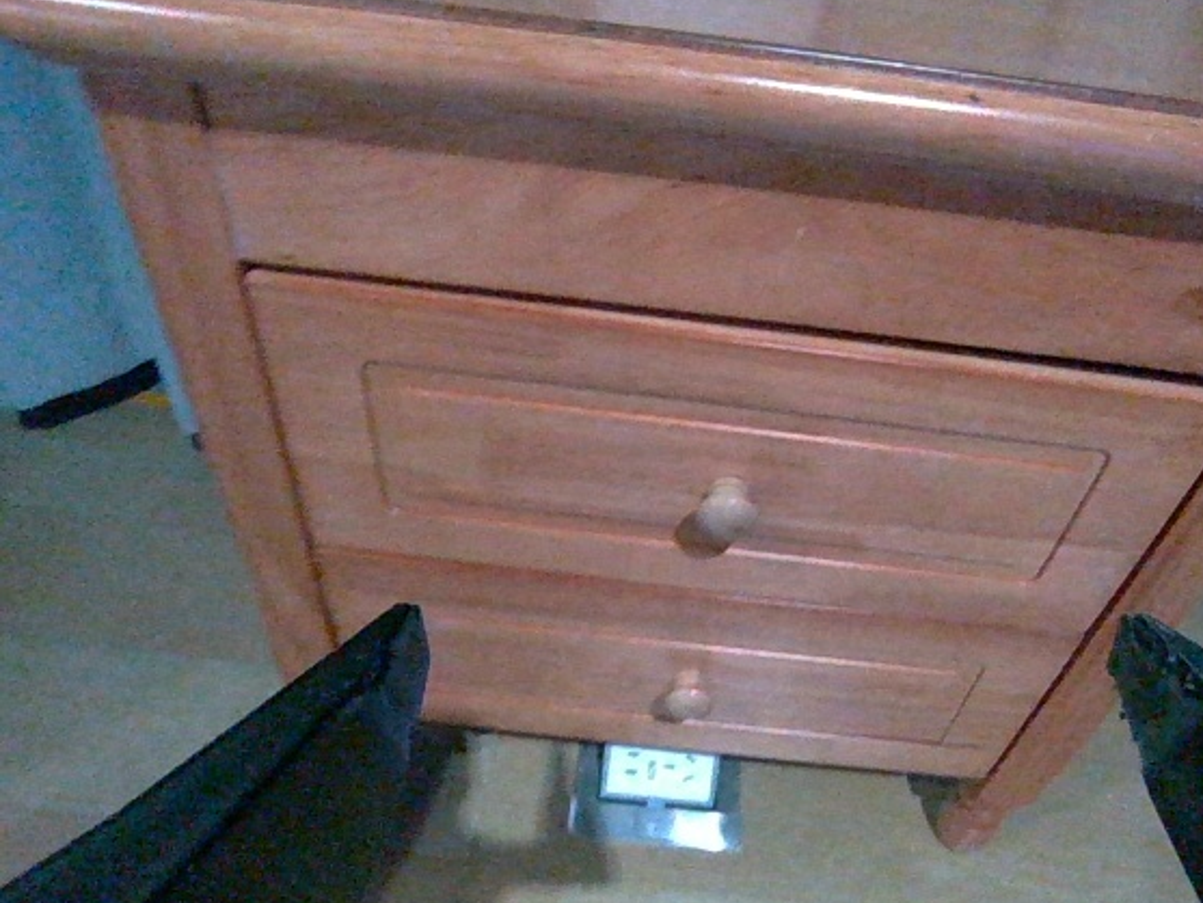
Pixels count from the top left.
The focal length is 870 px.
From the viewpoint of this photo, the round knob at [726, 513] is 34.2 centimeters away.
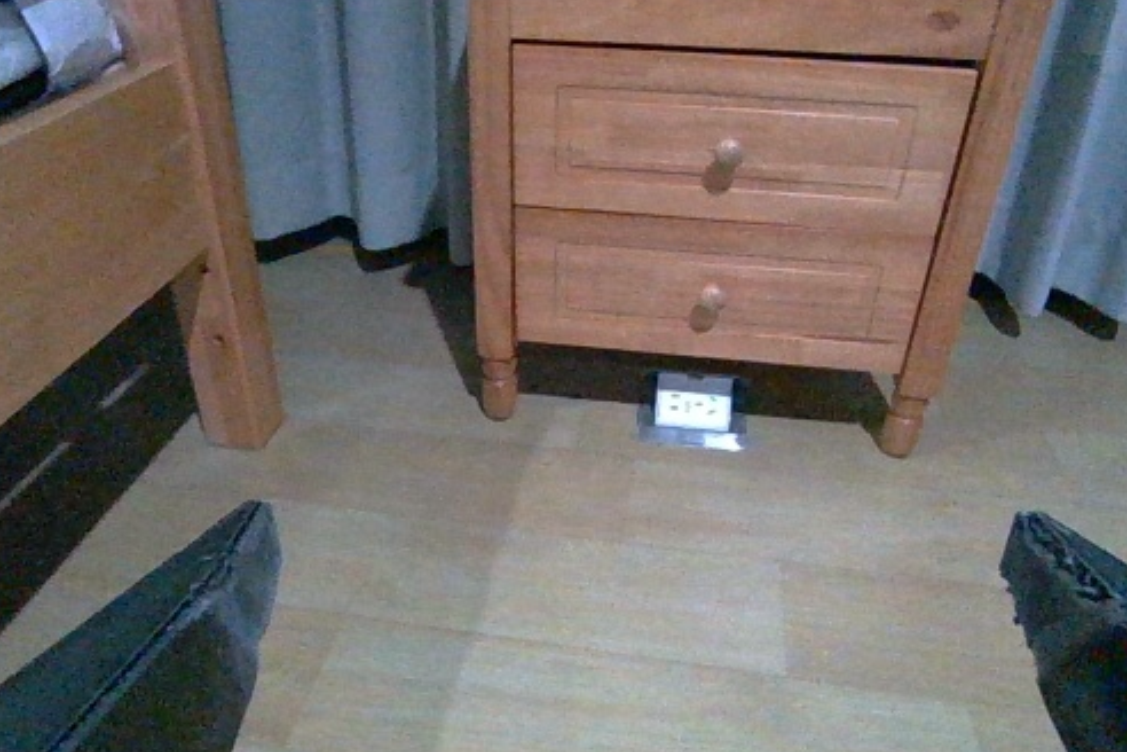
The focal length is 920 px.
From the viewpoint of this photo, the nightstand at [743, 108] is 76.9 centimeters away.
